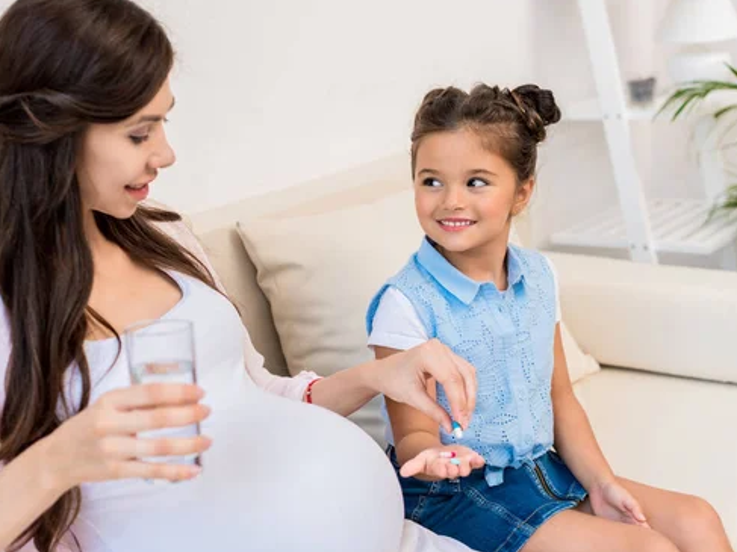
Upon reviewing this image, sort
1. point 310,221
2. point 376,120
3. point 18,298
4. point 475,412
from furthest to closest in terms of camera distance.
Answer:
1. point 376,120
2. point 310,221
3. point 475,412
4. point 18,298

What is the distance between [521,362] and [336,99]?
976mm

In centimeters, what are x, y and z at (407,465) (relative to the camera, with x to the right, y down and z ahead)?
(4, 21, 138)

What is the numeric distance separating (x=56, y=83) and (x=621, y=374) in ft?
5.10

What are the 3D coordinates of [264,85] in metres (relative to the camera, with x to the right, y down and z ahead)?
(-0.20, -0.37, 2.35)

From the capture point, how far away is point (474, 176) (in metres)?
1.72

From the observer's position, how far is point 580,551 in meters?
1.63

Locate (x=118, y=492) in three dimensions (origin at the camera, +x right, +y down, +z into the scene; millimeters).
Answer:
(-276, 239, 1340)

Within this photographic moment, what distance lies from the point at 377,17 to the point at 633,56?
4.33ft

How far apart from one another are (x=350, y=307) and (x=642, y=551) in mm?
648

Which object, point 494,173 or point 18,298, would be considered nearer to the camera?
point 18,298

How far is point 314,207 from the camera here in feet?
7.36

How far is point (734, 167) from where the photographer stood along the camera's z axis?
12.2 ft

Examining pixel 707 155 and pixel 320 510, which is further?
pixel 707 155

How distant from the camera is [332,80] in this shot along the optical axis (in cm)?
254

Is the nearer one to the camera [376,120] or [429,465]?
[429,465]

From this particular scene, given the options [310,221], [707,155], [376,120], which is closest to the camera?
[310,221]

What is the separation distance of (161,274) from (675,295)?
124 cm

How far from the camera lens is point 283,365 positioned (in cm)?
213

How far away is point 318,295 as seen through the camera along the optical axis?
202cm

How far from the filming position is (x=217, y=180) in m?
2.27

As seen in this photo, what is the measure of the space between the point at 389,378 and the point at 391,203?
2.51ft

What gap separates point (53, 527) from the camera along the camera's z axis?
1.27 metres
